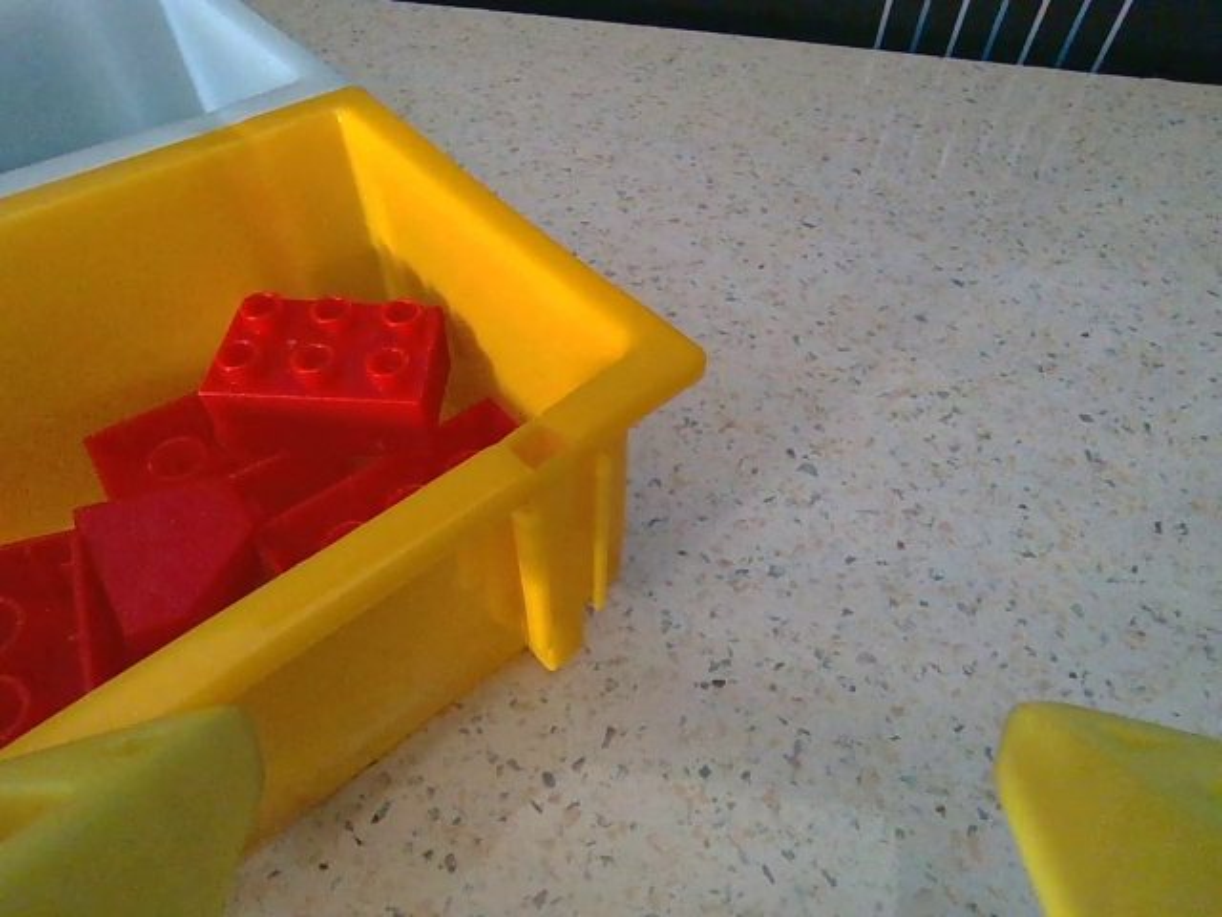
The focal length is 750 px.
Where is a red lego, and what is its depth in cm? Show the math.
Location: (337, 371)
Opposite edges: (321, 440), (329, 297)
Size in pixels = sqrt((329 - 321)^2 + (440 - 297)^2) = 143 px
Physical size ≈ 3.4 cm
Depth = focal length * physical size / size in pixels = 750 * 3.4 / 143 = 17.8 cm
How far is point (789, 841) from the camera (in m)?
0.151
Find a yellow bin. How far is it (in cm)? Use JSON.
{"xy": [312, 199], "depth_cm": 17.7}
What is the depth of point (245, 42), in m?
0.200
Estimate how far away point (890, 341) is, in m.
0.243
